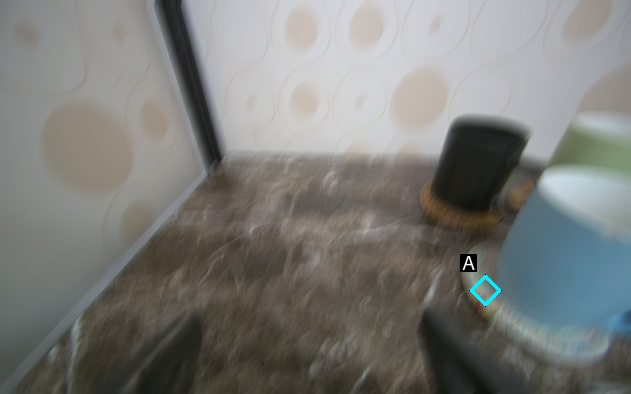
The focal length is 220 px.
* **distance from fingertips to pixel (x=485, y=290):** 20.6cm
